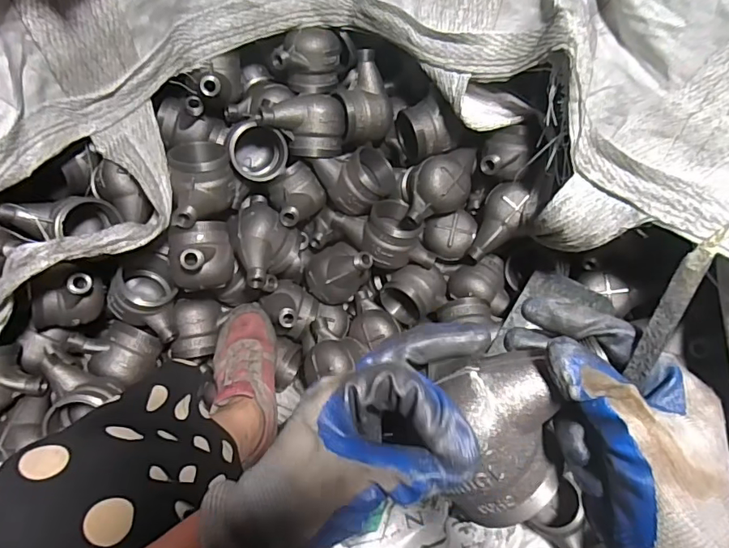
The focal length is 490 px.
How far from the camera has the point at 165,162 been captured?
25.40 inches

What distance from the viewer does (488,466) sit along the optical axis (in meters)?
0.258

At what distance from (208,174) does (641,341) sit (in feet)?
1.743

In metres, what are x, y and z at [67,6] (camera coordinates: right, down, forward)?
(-0.319, -0.287, 0.529)

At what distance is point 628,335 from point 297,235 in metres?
0.509

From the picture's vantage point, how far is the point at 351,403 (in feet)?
0.819

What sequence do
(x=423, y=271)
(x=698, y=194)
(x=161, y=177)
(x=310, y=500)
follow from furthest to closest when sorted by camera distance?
(x=423, y=271) > (x=161, y=177) > (x=698, y=194) > (x=310, y=500)

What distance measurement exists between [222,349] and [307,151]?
0.978ft

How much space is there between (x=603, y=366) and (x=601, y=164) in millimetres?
367

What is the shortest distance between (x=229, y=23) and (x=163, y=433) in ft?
1.755

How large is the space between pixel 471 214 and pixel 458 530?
17.87 inches

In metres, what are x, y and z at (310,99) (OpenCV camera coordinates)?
(-0.074, -0.240, 0.676)

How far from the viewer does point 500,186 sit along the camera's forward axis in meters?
0.696

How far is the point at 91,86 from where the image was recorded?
0.594m

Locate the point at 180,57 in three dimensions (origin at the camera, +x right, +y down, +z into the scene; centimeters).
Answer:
(-24.6, -28.9, 65.7)

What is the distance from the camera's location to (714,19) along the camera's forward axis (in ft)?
1.675

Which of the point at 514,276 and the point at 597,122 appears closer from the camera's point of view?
the point at 597,122

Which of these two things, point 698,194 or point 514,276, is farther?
point 514,276

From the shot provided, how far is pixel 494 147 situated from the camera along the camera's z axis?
2.183ft

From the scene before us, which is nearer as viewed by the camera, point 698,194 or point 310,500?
point 310,500

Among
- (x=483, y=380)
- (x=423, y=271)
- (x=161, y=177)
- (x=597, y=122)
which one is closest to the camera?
(x=483, y=380)

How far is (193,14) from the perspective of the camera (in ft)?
2.077

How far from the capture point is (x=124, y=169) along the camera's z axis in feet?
2.031
